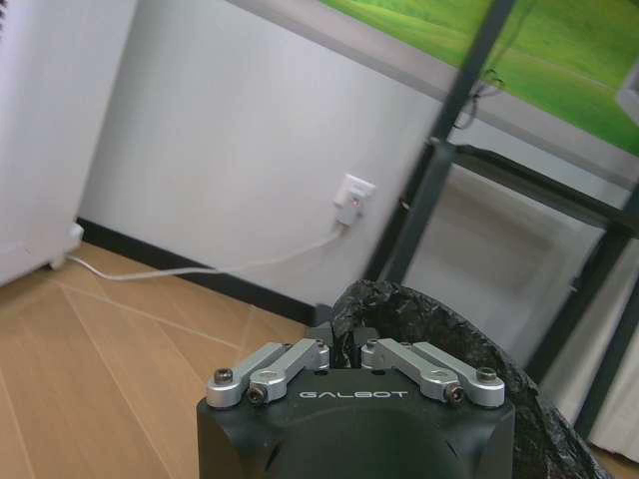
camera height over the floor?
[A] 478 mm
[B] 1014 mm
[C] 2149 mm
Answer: A
